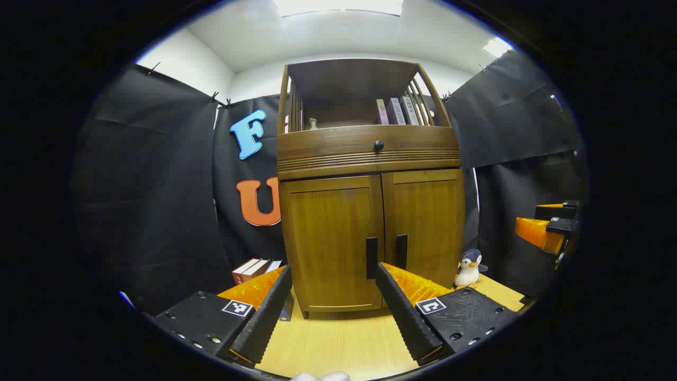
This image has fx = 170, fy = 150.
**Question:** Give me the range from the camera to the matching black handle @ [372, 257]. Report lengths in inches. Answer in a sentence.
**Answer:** Looking through the camera, the matching black handle @ [372, 257] is about 16.0 in away.

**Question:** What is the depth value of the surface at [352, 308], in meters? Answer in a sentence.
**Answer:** Seen from the camera, the surface at [352, 308] lies at a depth of 0.436 m.

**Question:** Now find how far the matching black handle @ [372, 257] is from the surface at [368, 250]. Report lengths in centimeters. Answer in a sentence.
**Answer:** The matching black handle @ [372, 257] lies at a distance from the surface at [368, 250] of about 2.8 cm.

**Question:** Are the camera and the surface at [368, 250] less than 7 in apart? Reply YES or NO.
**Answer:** NO

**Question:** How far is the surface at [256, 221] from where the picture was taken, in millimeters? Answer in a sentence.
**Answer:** Seen from the camera, the surface at [256, 221] lies at a depth of 880 mm.

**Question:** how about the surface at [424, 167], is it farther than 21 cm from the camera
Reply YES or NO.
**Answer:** YES

